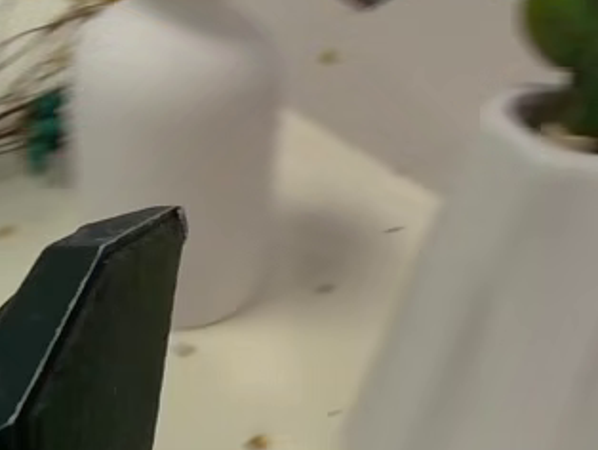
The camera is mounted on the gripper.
between the spot at (86, 288) and the spot at (143, 58) which is further from camera
=> spot at (143, 58)
Compared with the spot at (52, 189), is the spot at (524, 220) closer to the camera? (yes/no)
=> yes
Estimate the camera's range to the spot at (459, 323). (in cm) Number only.
=> 17.9
From where this photo was taken, how far away is the spot at (549, 428)? (in cm) Number only.
=> 17.7
